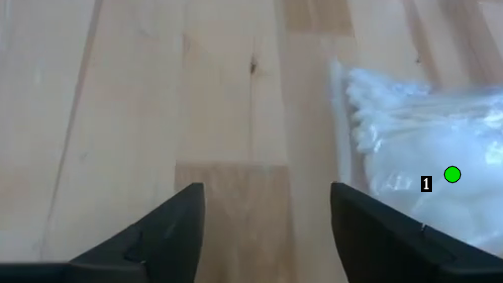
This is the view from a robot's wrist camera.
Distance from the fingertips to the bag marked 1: 6 cm.
